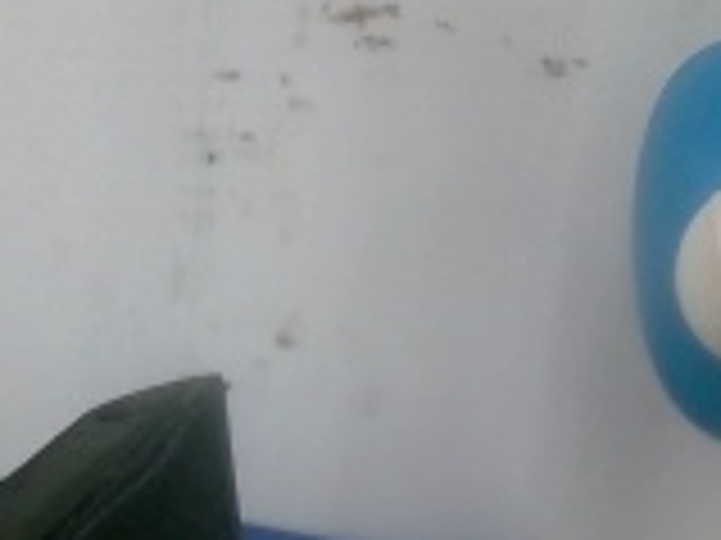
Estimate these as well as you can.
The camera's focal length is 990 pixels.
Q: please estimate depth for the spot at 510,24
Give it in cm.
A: 36.0 cm.
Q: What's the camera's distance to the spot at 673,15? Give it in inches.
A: 13.3 in.
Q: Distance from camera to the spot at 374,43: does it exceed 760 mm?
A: No.
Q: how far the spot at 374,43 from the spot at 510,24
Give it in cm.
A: 5.2 cm.
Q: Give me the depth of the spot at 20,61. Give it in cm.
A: 43.5 cm.
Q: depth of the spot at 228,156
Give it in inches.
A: 15.8 in.
